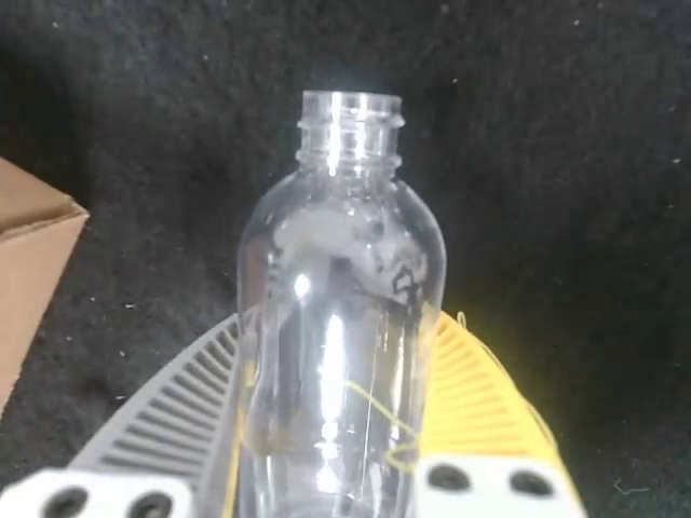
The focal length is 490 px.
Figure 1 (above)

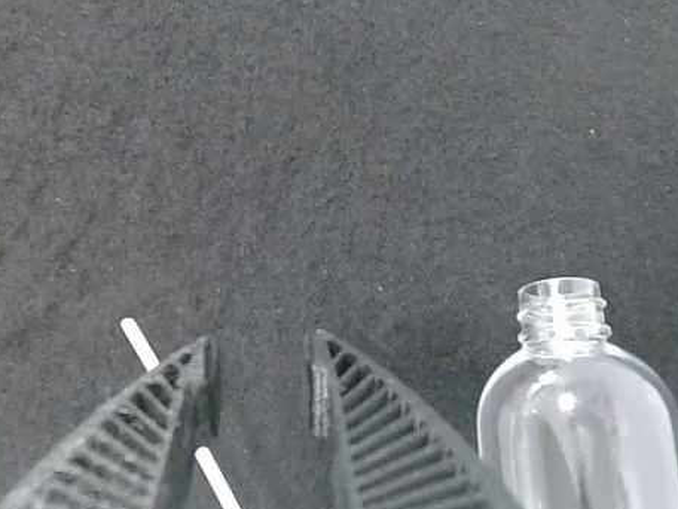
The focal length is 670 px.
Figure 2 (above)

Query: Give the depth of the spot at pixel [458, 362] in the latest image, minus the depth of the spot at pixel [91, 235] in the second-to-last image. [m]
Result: 0.050m.
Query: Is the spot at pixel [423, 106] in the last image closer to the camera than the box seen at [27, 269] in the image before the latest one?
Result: No.
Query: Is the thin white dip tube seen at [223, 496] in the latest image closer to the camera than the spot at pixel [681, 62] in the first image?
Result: No.
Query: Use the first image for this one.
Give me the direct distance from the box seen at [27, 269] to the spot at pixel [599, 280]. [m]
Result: Around 0.134m.
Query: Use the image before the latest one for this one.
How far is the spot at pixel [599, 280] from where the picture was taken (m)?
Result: Around 0.119m.
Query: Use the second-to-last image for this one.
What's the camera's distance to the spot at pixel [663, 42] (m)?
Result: Around 0.105m.
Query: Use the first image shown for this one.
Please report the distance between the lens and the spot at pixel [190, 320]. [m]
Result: Around 0.131m.
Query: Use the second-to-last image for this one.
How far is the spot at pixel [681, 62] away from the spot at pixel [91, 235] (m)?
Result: Around 0.144m.
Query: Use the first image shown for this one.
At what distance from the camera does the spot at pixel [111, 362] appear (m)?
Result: Around 0.137m.
